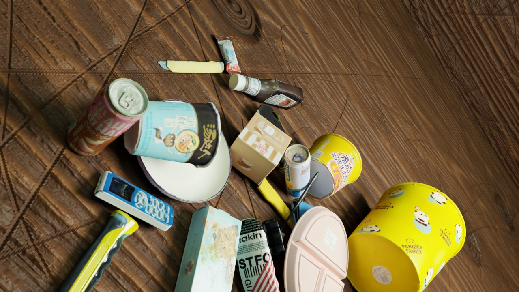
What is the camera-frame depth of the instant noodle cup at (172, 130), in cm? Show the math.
Edges: (123, 133), (220, 133)
Real span parallel to the image plane: about 14.8 cm
Span in the image = 220 - 123 = 97 px
Focal length: about 370 px
Depth = focal length * real span / span in the image = 370 * 14.8 / 97 = 56.5 cm
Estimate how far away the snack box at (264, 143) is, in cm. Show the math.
Edges: (275, 125), (240, 172)
Real span parallel to the image plane: about 11.8 cm
Span in the image = sqrt((275 - 240)^2 + (172 - 125)^2) = 59 px
Depth = focal length * real span / span in the image = 370 * 11.8 / 59 = 74.0 cm
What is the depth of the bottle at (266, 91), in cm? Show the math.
Edges: (229, 80), (303, 100)
Real span parallel to the image plane: about 17.8 cm
Span in the image = sqrt((303 - 229)^2 + (100 - 80)^2) = 77 px
Depth = focal length * real span / span in the image = 370 * 17.8 / 77 = 85.5 cm
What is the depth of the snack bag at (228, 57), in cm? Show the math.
Edges: (222, 37), (234, 73)
Real span parallel to the image plane: about 8.7 cm
Span in the image = sqrt((234 - 222)^2 + (73 - 37)^2) = 38 px
Depth = focal length * real span / span in the image = 370 * 8.7 / 38 = 84.7 cm
